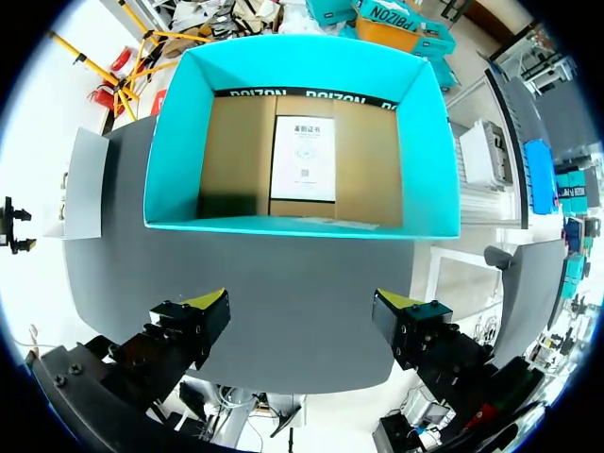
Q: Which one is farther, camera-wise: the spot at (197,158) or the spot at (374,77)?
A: spot at (197,158)
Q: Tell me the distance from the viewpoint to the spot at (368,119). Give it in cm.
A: 34.4
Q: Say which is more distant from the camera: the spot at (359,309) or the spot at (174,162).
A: spot at (359,309)
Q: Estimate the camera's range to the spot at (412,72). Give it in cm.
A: 22.3
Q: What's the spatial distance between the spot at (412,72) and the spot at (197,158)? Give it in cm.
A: 41.3
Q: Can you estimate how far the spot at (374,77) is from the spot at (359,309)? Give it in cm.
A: 43.2
